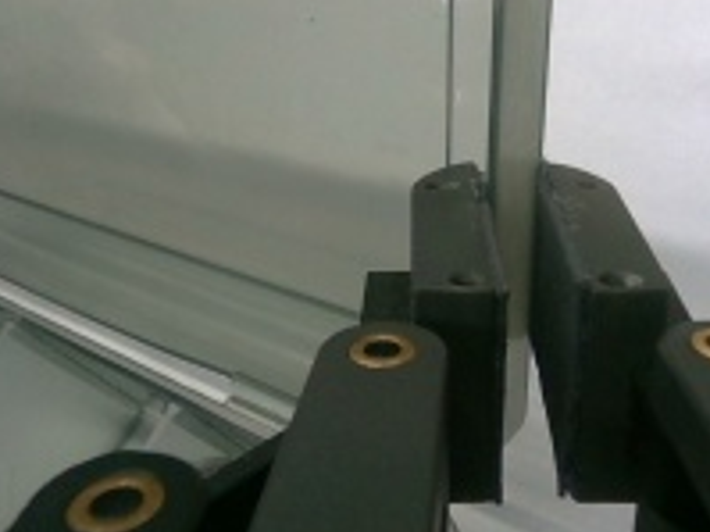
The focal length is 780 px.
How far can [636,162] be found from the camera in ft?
0.547

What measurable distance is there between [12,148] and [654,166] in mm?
147

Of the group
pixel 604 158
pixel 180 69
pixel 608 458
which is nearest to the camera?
pixel 608 458

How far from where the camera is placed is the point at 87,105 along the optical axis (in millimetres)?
173

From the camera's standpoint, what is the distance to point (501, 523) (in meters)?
0.138

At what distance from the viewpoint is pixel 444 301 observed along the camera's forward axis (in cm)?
7.8

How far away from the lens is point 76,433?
0.172 meters

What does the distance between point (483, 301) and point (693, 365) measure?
0.83 inches

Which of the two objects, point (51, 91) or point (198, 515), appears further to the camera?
point (51, 91)

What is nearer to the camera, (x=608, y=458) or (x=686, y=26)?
(x=608, y=458)

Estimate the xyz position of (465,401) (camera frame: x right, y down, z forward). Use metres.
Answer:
(0.012, 0.014, 0.080)

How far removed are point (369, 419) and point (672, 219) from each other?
0.373 ft

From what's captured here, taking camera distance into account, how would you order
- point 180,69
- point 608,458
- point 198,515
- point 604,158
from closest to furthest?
point 198,515 → point 608,458 → point 180,69 → point 604,158

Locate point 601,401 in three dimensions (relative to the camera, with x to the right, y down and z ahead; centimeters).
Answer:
(2.6, 1.4, 7.9)

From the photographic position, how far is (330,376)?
0.071 m

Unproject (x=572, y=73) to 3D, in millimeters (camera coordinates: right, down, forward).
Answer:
(55, -49, 190)

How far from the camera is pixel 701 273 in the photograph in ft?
0.480

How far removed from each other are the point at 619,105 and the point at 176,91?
0.327ft

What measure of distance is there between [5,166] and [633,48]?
155 millimetres

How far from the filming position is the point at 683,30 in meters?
0.182

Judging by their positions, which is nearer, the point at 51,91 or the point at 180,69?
the point at 180,69

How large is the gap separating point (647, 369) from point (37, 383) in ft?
0.419

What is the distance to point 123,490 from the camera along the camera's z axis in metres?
0.064
